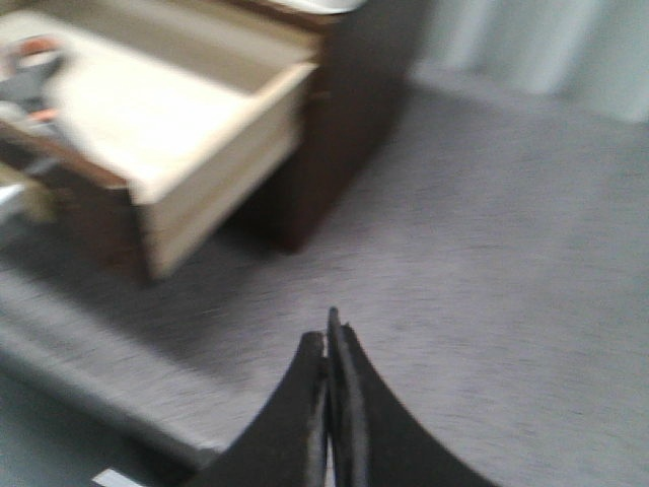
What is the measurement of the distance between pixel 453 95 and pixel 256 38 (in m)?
0.363

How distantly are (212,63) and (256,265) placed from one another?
0.175 metres

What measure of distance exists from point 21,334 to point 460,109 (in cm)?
55.4

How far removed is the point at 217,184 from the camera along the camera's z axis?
11.72 inches

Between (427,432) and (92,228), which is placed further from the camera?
(92,228)

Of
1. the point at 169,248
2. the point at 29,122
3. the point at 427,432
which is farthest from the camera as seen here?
the point at 29,122

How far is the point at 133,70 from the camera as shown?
40.7cm

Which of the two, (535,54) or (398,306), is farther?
(535,54)

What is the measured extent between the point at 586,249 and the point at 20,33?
0.553 metres

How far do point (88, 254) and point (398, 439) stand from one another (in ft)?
0.827

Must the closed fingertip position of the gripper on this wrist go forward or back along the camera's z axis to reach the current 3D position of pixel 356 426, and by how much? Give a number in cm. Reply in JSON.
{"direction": "back", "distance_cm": 4.2}

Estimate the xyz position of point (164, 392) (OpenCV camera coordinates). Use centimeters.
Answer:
(-10.9, 11.1, 34.9)

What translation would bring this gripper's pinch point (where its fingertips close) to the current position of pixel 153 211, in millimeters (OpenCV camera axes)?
(-86, -42, 133)

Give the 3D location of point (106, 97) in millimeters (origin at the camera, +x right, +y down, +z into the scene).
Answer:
(-161, -100, 378)

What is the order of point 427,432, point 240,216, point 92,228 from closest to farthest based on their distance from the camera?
point 427,432 → point 92,228 → point 240,216

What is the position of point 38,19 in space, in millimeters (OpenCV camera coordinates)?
(-253, -189, 450)

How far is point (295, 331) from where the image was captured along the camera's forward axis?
1.283 ft

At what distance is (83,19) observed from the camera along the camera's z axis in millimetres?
457

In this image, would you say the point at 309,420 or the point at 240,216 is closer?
the point at 309,420

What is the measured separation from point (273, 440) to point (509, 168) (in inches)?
22.17

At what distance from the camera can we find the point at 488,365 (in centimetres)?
38.8

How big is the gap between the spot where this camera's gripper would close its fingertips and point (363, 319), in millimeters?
294

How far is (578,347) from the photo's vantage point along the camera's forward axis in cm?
41.0

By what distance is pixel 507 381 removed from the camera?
0.380 metres

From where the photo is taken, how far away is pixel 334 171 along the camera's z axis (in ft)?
1.498

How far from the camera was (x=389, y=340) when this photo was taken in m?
0.394

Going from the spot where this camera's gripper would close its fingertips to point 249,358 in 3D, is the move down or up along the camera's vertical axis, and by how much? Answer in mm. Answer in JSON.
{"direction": "down", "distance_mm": 62}
